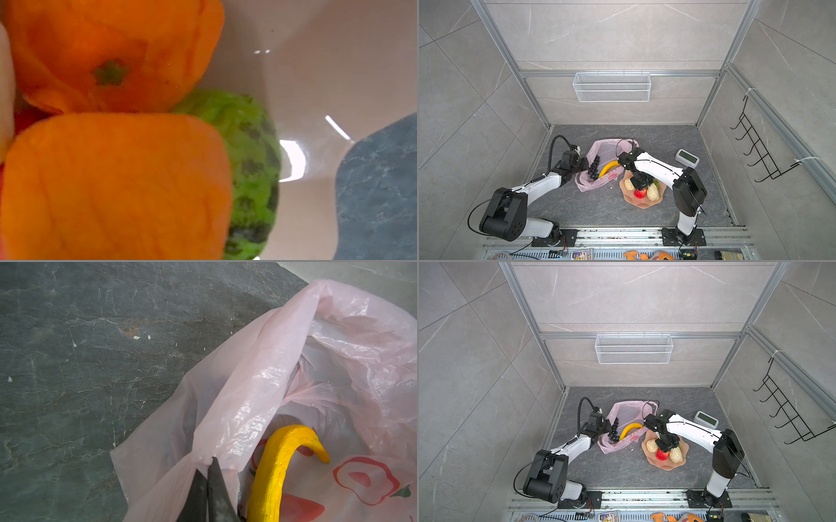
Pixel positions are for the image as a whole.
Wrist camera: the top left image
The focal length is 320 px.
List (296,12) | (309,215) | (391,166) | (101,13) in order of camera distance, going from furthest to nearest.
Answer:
(391,166)
(309,215)
(296,12)
(101,13)

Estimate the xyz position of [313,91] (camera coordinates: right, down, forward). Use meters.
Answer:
(0.040, -0.014, 0.155)

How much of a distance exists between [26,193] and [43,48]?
0.128 ft

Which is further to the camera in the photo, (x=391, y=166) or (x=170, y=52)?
(x=391, y=166)

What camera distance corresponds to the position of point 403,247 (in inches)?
15.03

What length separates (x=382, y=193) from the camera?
1.013 ft

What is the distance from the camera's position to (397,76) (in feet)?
0.469

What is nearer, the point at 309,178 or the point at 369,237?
the point at 309,178

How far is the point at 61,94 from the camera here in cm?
8.5

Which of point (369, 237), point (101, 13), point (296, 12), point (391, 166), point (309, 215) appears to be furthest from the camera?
point (369, 237)

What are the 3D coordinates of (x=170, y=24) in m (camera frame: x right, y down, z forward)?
(-0.011, -0.025, 0.086)

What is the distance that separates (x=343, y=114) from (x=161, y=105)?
0.280 feet

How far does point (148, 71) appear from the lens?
0.091 meters

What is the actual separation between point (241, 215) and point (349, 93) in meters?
0.075

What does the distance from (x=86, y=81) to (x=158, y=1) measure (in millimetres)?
27

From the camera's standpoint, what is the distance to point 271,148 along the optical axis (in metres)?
0.116

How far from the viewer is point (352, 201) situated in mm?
295

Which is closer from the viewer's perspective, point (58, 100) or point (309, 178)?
point (58, 100)

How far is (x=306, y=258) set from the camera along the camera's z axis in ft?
0.556

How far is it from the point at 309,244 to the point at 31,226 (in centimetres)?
14.6

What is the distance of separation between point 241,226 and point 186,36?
0.055m

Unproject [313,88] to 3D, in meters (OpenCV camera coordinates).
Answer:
(0.040, -0.014, 0.155)

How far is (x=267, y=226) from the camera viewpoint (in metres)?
0.109
